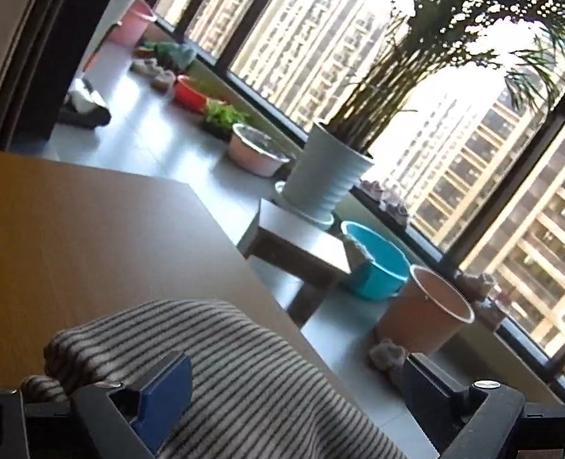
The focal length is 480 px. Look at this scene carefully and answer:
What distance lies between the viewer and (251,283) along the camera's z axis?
0.428m

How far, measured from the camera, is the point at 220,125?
8.446ft

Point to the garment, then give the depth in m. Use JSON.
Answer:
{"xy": [243, 387], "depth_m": 0.186}

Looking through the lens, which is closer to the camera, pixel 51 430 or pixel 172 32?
pixel 51 430

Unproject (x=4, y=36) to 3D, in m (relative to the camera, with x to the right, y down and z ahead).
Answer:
(-0.508, -0.355, 0.711)

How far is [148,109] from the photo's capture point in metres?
2.408

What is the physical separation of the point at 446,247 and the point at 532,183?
0.497 meters

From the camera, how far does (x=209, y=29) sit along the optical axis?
3.289 meters

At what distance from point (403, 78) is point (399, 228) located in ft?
2.252

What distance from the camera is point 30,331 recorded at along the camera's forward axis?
24.4 cm

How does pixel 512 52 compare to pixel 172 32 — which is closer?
pixel 512 52

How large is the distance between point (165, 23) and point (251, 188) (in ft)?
7.222

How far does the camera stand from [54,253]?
31.0cm

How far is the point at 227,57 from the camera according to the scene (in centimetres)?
309.9

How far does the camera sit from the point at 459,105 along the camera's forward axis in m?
2.037

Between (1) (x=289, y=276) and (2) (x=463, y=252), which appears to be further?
(2) (x=463, y=252)

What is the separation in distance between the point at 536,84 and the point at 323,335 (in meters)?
1.413

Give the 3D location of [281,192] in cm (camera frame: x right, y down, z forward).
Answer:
(-0.3, -16.7, 215.8)
